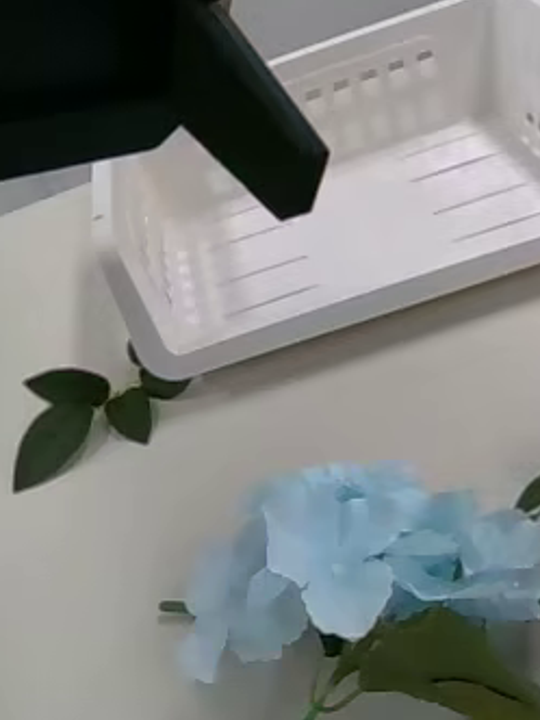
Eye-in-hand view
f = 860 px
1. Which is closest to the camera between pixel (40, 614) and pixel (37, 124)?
Pixel (37, 124), by the look of it.
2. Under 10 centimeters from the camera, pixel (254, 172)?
No
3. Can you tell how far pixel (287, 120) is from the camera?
Depth: 20.5 centimeters.
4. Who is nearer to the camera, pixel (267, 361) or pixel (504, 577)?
Pixel (504, 577) is nearer.
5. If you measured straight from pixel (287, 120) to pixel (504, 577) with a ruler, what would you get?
Approximately 17.9 centimeters.
